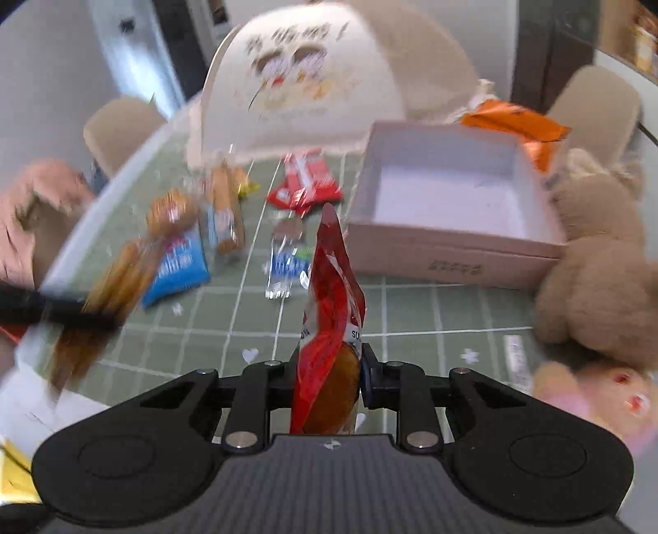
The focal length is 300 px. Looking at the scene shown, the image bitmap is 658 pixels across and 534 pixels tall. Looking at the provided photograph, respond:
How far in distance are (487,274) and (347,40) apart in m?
0.399

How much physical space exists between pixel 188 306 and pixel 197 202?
0.127 m

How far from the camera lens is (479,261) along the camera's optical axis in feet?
0.755

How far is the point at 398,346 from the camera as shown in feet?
0.779

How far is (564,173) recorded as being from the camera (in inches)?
10.23

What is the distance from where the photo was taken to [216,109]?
0.440 metres

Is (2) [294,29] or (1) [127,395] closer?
(1) [127,395]

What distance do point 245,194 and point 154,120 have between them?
3.241ft

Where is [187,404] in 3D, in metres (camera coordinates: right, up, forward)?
(-0.036, -0.032, 0.065)

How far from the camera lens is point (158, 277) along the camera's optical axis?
30.4 centimetres

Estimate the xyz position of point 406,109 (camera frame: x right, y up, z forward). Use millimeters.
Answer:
(109, 244, 390)

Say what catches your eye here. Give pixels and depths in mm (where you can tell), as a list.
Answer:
- brown plush bear (596, 263)
- open white box (452, 242): 225 mm
- green checked tablecloth (411, 316): 252 mm
- orange bag (518, 123): 308 mm
- pink plush toy (596, 394)
- blue packet (177, 267): 310 mm

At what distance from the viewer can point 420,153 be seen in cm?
35.5

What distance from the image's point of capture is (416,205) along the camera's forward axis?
13.10 inches

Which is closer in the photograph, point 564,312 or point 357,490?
point 357,490

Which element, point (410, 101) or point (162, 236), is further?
point (410, 101)

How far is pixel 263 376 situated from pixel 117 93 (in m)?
2.858

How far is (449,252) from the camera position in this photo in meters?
0.232
